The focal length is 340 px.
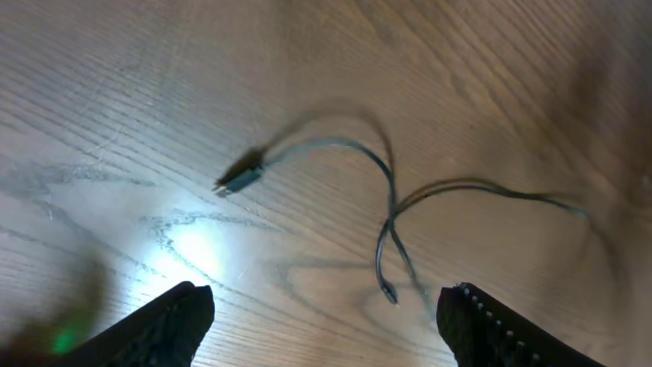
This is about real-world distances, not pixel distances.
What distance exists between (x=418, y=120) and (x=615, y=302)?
0.444m

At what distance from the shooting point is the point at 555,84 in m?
0.324

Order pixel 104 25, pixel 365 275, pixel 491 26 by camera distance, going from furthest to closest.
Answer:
pixel 365 275 → pixel 491 26 → pixel 104 25

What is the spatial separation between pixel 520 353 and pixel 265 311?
0.959ft

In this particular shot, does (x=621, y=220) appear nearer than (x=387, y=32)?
No

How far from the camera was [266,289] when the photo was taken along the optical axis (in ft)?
1.039

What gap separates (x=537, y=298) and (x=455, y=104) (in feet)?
0.974

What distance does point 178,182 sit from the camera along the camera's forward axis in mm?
263

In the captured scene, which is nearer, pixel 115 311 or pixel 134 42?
pixel 134 42

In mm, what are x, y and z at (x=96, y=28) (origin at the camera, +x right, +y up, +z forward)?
(-149, 101, 216)

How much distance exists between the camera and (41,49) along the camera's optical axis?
0.698ft

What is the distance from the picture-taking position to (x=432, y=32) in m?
0.275

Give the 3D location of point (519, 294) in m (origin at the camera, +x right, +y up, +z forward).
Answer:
(0.242, -0.138, 0.416)

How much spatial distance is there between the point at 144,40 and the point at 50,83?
0.066m

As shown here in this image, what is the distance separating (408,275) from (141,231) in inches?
10.20

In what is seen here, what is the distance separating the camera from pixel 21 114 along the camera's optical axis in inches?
8.72

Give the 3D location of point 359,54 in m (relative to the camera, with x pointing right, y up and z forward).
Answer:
(0.026, 0.102, 0.266)

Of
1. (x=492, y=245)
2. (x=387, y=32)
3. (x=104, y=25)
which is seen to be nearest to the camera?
(x=104, y=25)

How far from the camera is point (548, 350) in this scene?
2.37 inches

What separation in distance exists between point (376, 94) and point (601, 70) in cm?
24.5

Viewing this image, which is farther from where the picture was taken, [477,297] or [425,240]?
[425,240]

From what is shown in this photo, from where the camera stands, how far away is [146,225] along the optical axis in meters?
0.267

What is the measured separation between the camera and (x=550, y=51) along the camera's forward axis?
0.310 metres
